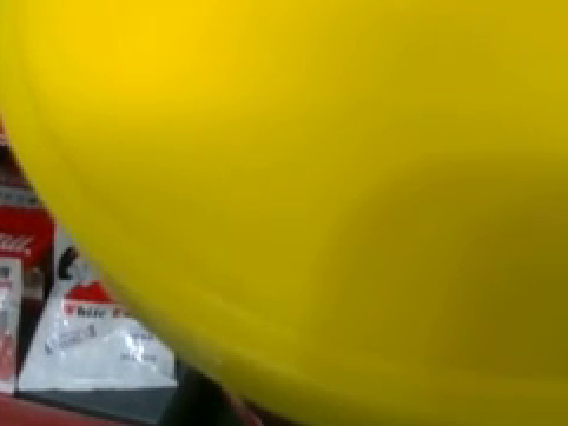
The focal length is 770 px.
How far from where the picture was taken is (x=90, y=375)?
0.70 meters

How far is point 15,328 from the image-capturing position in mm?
719

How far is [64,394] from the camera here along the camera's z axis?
2.291 ft

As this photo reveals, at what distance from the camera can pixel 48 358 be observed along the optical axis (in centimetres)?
70.7

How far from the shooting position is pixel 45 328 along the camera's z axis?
2.350ft

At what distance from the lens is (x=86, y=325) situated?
0.71 m

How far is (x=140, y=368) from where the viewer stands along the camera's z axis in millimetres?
694

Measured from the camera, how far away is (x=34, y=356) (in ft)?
2.33
